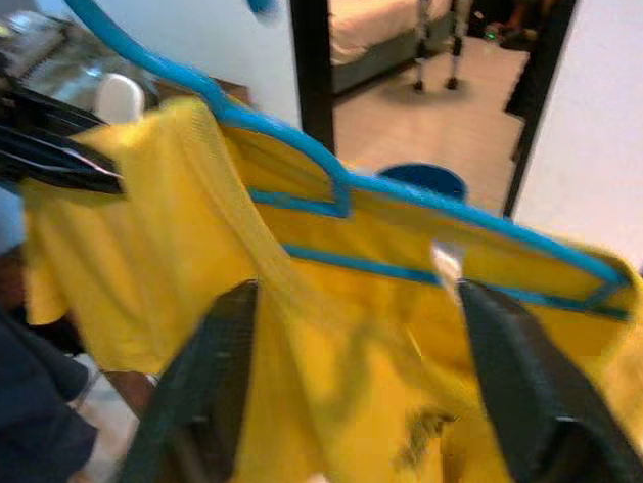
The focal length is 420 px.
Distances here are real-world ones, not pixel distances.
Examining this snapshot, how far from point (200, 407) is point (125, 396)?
0.75 metres

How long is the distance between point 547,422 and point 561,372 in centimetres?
1.1

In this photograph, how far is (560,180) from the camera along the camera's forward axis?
3.154ft

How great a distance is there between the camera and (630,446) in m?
0.07

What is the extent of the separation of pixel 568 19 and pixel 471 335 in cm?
97.8

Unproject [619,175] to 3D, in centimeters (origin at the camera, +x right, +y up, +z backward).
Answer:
(65.0, 14.3, -89.9)

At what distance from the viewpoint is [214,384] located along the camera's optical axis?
0.07m

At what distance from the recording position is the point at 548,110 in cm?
91.6

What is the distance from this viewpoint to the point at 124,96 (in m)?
0.78

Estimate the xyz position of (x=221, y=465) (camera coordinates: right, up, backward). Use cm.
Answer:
(-1.9, -4.3, -8.0)

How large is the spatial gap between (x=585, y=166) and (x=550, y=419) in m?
1.04

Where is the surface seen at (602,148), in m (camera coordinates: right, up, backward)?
(0.610, 0.201, -0.896)

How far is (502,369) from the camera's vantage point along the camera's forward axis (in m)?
0.09

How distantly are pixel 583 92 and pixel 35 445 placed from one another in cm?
111.9

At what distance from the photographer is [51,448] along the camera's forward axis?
53.0cm

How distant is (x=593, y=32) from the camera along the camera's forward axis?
81.8cm

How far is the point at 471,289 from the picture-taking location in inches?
4.16

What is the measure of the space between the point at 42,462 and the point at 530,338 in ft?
2.12
